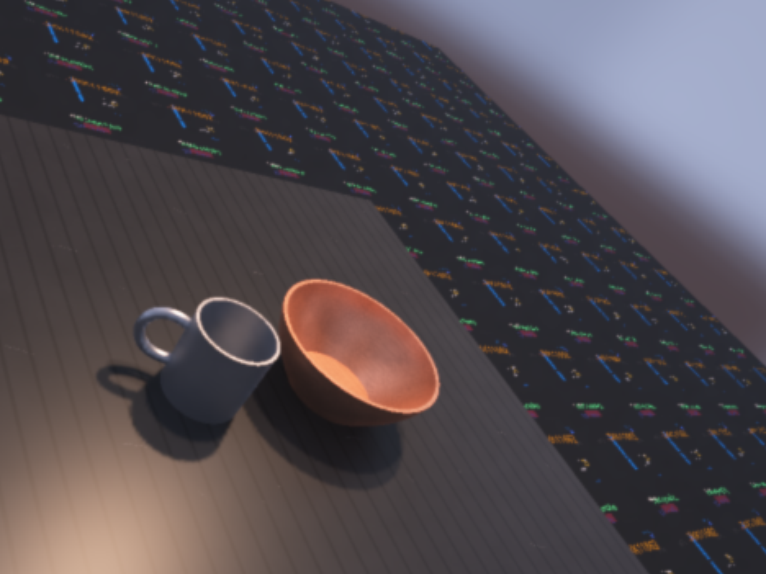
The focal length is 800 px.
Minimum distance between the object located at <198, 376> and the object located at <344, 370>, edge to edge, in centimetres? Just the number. 2.8
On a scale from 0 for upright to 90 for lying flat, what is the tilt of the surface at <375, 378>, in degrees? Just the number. 39
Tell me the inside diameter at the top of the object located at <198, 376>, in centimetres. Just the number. 7.3
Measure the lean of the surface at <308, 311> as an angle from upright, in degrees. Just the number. 31
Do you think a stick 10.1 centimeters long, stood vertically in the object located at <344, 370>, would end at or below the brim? nope
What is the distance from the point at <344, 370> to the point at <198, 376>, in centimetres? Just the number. 22.8
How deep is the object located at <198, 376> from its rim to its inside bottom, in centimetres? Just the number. 7.3
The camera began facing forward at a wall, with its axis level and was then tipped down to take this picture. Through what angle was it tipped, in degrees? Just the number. 26
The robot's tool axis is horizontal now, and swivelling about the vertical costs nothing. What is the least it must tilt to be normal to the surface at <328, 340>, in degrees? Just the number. 40
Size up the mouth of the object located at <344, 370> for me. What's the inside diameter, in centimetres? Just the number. 16.8
